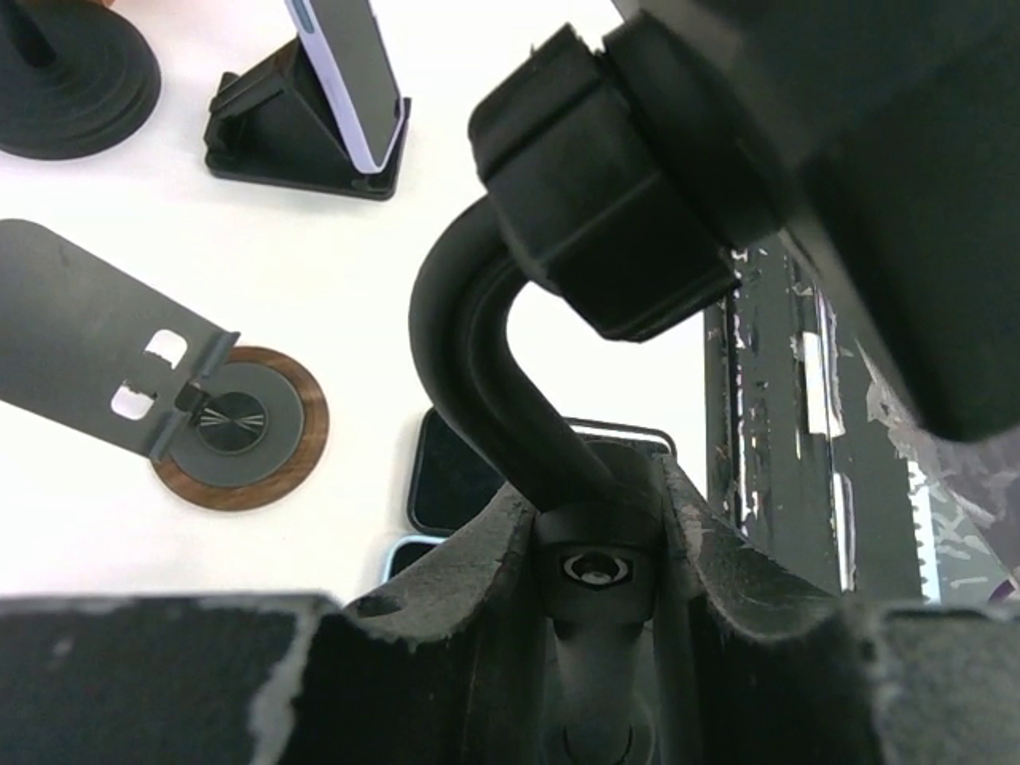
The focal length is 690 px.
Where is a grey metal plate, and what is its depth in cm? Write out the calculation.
Pixel: (43, 322)
Opposite edges: (28, 410), (108, 265)
Size in the image = sqrt((108 - 28)^2 + (410 - 265)^2) = 166 px
Physical size: about 6.7 cm
Depth = focal length * physical size / size in the image = 690 * 6.7 / 166 = 27.8 cm
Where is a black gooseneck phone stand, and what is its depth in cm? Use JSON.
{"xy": [51, 83], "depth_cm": 40.9}
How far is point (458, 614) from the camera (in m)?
0.07
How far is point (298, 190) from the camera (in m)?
0.43
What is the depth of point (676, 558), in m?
0.10
